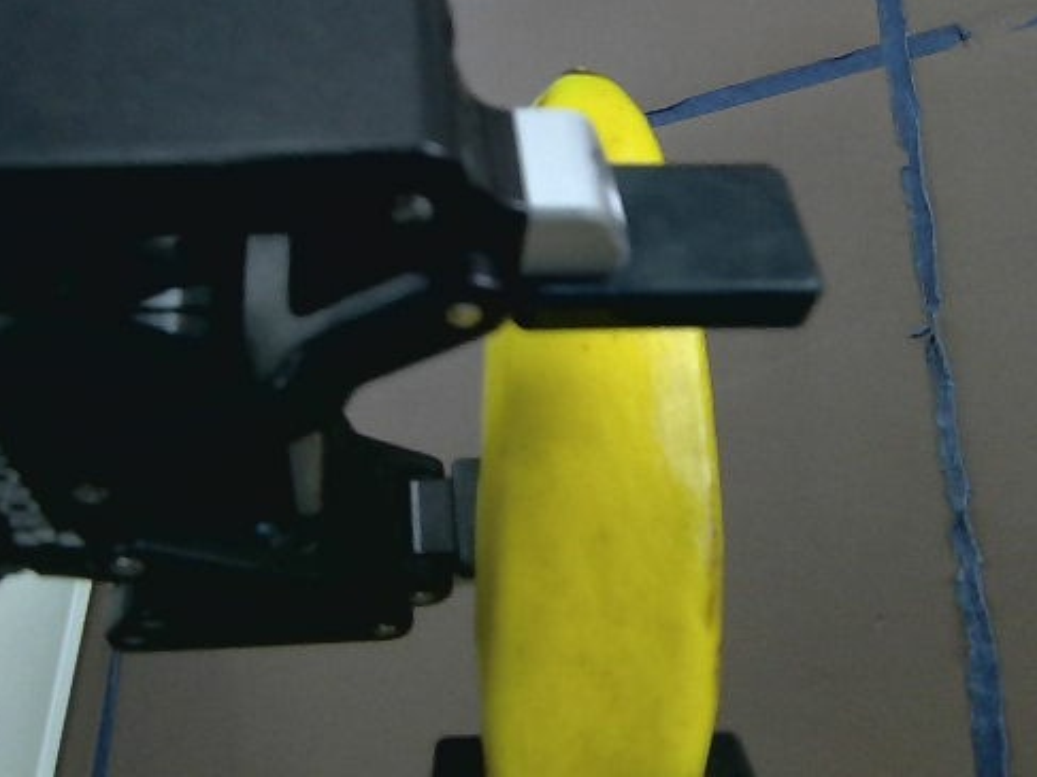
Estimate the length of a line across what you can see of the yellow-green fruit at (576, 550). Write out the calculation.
Real span ≈ 3.1 cm
Edges: (478, 550), (720, 550)
Span in pixels = 720 − 478 = 242 px
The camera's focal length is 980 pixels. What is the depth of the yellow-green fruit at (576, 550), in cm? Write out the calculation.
Depth = focal length × real span ÷ span in pixels = 980 × 3.1 ÷ 242 = 12.6 cm
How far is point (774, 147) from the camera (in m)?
0.387
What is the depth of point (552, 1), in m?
0.480
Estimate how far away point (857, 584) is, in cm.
32.0
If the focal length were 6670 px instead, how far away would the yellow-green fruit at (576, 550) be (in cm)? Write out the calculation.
Depth = focal length × real span ÷ span in pixels = 6670 × 3.1 ÷ 242 = 85.4 cm
